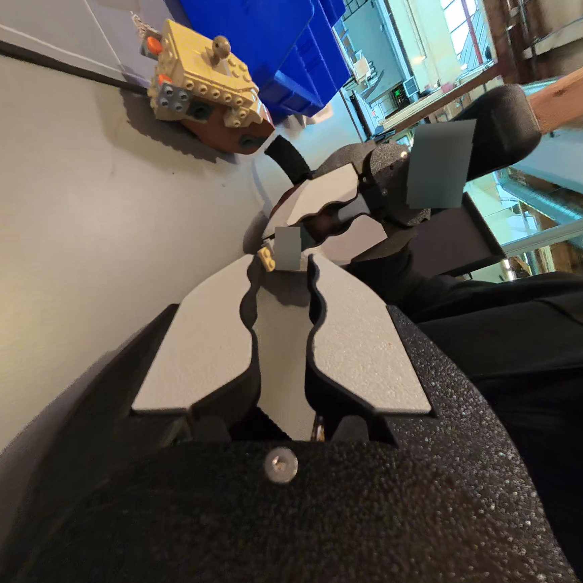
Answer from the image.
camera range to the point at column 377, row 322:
0.1 m.
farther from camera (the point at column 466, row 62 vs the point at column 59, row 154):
The point at column 466, row 62.
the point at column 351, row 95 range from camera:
3.9 m.
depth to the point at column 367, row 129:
4.1 m.
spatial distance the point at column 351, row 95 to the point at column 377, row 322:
4.9 m.
